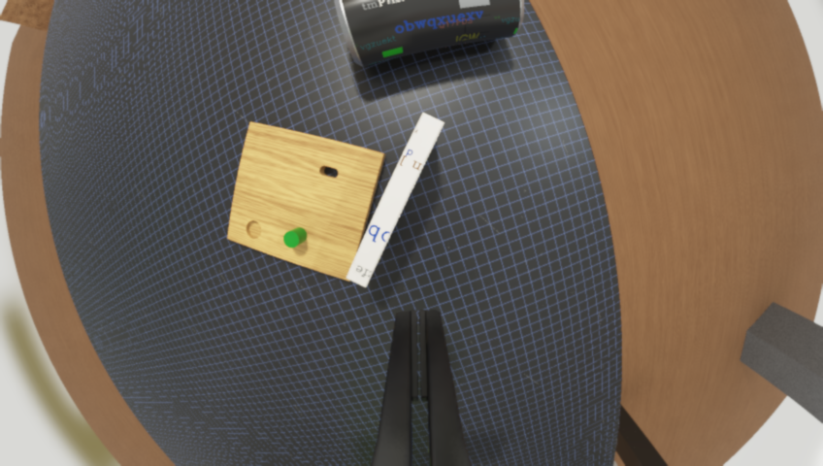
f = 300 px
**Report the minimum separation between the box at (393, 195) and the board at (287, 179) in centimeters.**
about 0.6 centimetres

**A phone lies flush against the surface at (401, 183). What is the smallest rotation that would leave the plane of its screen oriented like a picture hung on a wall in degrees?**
about 90 degrees

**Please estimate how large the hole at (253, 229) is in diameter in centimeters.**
about 1.6 centimetres

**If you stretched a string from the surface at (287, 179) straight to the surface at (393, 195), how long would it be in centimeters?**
about 11.0 centimetres

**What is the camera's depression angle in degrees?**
about 79 degrees

